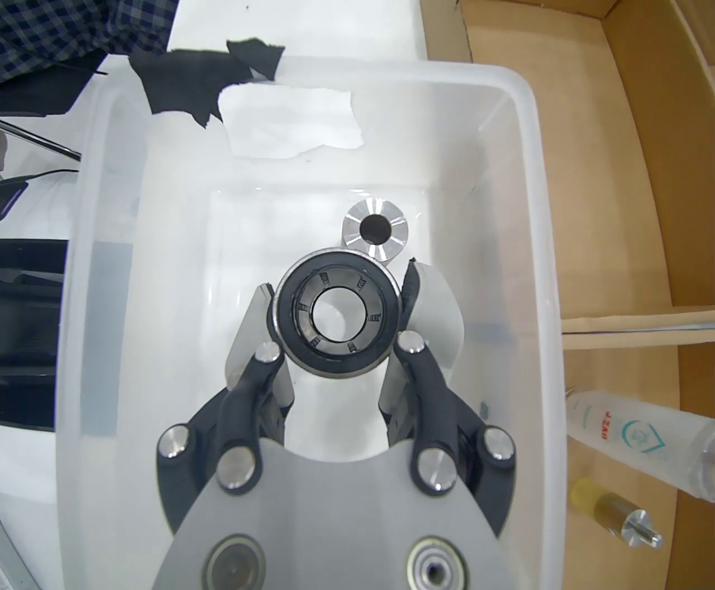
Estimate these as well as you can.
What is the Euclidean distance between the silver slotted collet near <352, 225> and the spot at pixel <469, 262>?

0.072 metres.

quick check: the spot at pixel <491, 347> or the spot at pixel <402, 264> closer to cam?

The spot at pixel <491, 347>.

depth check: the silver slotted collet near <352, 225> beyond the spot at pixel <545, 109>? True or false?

False.

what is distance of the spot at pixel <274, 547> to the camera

0.046 metres.

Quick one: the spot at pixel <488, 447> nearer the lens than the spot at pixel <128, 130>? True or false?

True.

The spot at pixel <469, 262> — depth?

0.155 metres.

